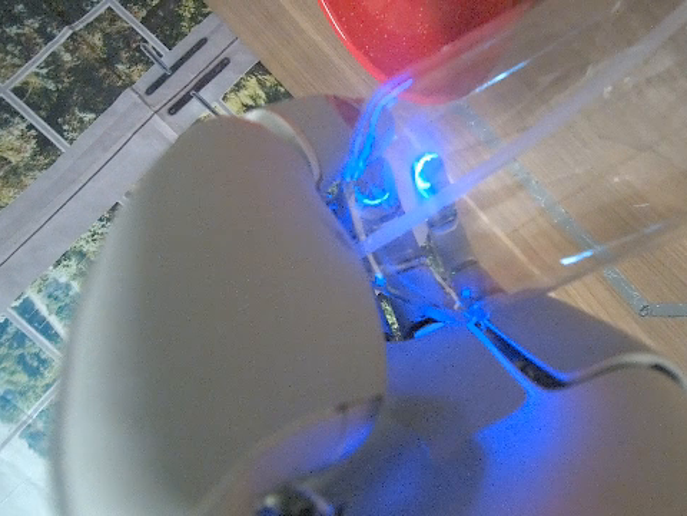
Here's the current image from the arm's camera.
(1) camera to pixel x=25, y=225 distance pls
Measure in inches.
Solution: 19 in
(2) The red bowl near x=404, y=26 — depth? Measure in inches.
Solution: 9 in
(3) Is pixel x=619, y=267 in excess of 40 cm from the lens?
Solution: no
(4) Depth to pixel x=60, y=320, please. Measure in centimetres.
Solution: 47 cm
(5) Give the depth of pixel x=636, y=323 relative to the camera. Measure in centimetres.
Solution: 30 cm
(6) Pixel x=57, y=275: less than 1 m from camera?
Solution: yes
